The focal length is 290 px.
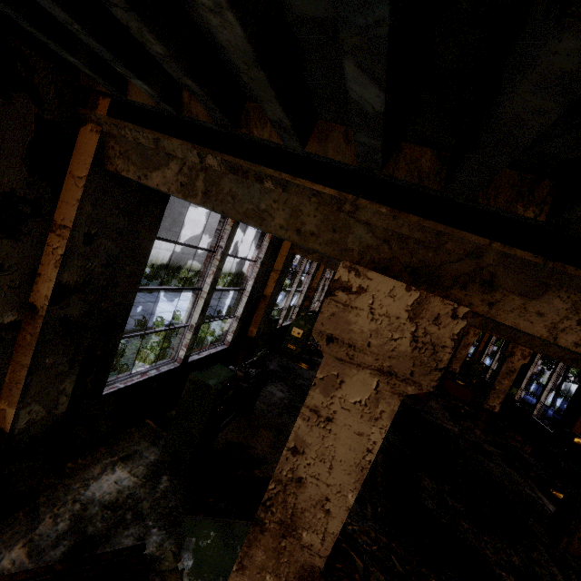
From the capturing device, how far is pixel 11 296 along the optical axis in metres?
2.60

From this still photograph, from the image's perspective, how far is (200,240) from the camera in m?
21.4

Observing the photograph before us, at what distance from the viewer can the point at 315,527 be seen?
6.48 feet

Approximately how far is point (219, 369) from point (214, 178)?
3624 millimetres

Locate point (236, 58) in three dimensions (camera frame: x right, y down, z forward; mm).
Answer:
(-224, -961, 1203)

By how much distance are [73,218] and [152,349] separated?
6.17 metres

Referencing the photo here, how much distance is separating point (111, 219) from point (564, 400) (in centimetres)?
5099

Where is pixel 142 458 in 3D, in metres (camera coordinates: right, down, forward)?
(-2.34, 2.67, 4.60)

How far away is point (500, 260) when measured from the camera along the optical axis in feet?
5.46

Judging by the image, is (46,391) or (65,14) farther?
(46,391)

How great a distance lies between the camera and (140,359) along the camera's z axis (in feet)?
24.1

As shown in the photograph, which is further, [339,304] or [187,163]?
[187,163]

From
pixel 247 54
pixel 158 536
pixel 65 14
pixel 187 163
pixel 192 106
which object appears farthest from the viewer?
pixel 158 536

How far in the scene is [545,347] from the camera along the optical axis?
666cm

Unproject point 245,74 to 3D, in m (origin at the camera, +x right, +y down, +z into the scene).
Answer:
(-0.20, -0.96, 1.30)

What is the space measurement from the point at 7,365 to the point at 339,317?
3227 mm

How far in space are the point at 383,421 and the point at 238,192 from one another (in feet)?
6.24

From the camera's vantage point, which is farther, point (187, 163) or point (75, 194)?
point (75, 194)

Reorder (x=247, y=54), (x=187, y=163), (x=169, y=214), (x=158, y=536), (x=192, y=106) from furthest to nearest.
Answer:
1. (x=169, y=214)
2. (x=158, y=536)
3. (x=187, y=163)
4. (x=192, y=106)
5. (x=247, y=54)

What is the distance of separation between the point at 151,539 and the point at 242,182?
4.31 meters

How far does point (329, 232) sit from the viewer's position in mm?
2031

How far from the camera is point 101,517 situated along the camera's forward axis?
141 inches

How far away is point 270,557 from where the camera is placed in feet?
6.77
